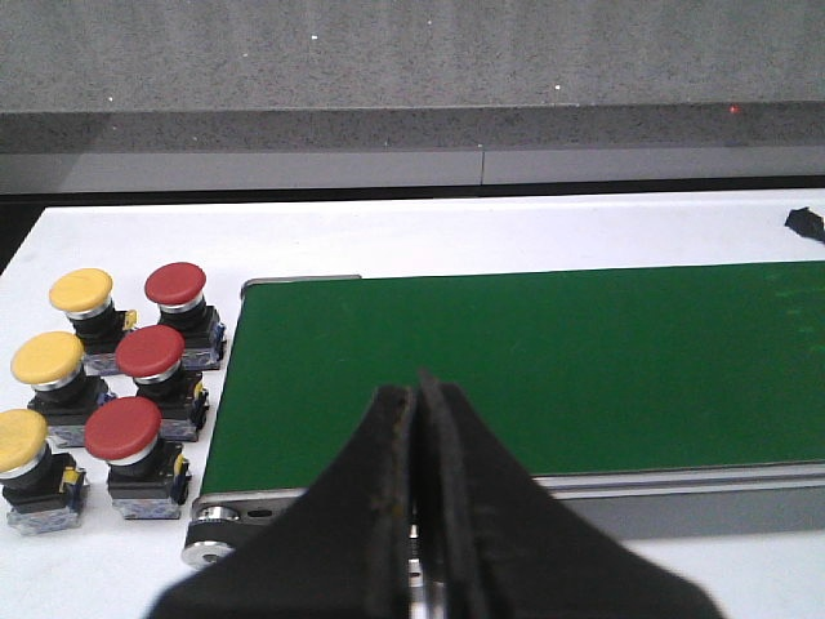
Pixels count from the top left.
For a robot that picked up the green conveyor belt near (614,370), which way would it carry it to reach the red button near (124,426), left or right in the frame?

left

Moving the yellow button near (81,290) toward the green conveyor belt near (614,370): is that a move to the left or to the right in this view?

right

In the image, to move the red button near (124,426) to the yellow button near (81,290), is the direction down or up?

up

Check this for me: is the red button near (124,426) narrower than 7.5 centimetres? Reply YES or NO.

YES

